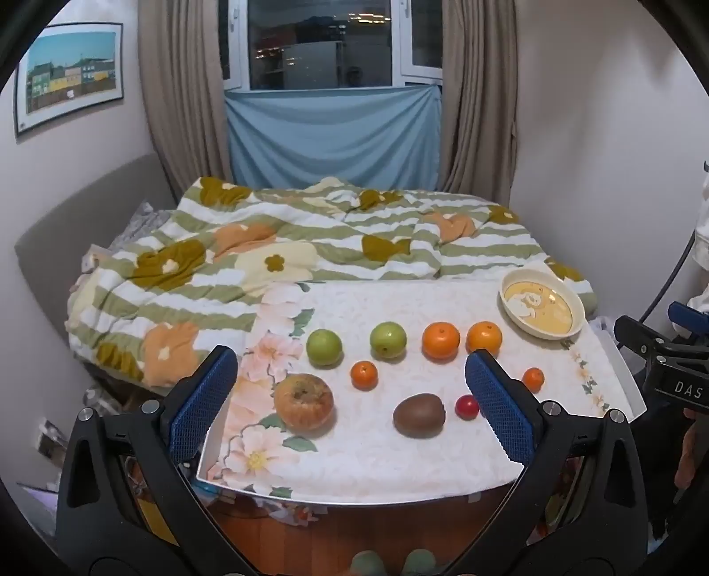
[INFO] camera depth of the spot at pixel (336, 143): 59.4 inches
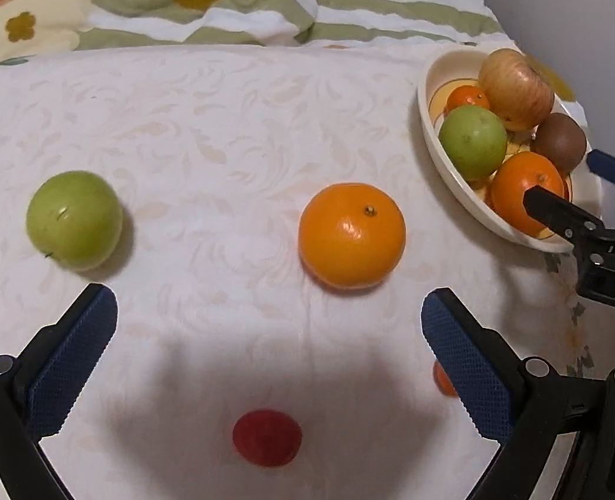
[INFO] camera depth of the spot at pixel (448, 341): 3.9 inches
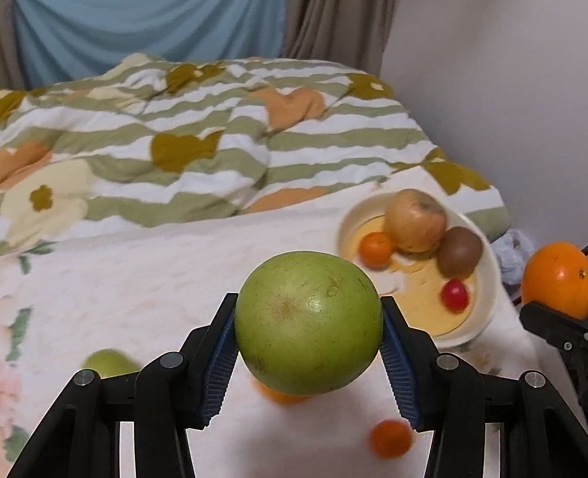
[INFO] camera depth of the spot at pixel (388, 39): 43.2 inches
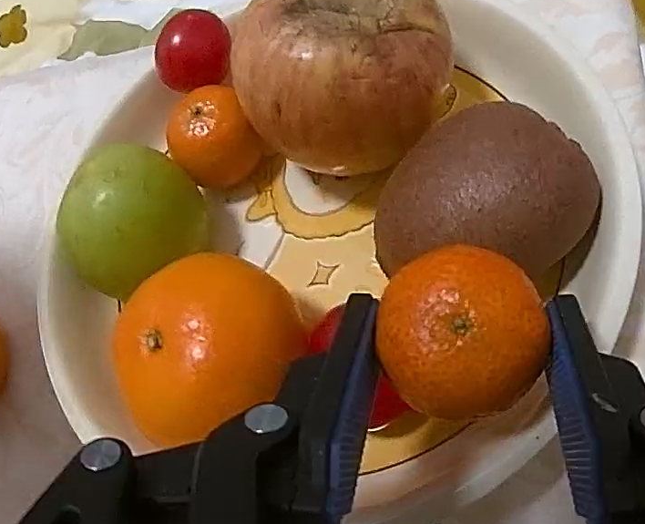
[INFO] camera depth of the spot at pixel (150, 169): 6.7 inches
